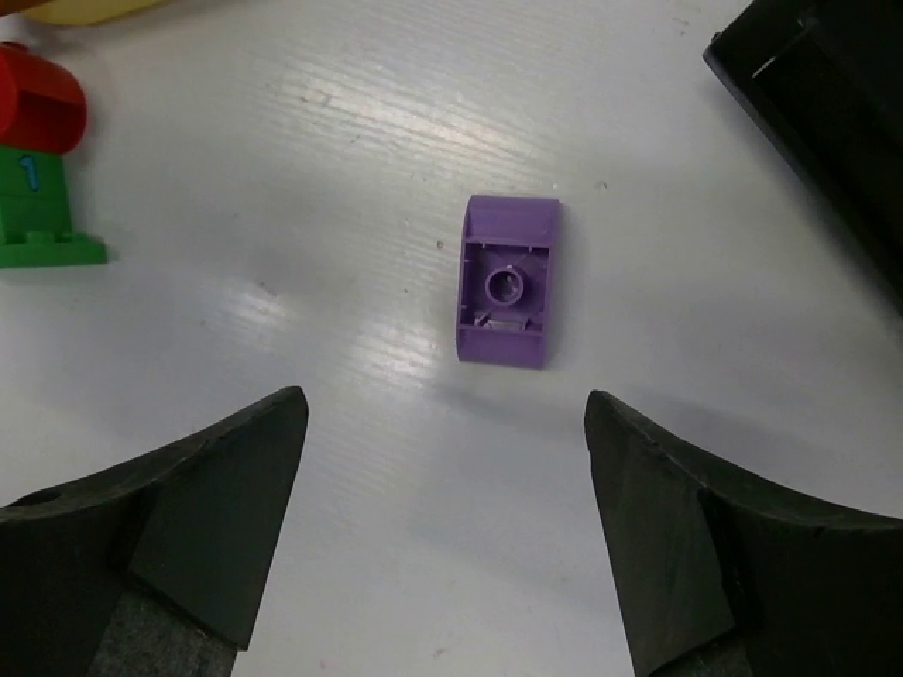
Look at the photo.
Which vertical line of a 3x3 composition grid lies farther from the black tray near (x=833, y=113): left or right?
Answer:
left
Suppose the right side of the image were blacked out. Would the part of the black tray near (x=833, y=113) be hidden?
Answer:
yes
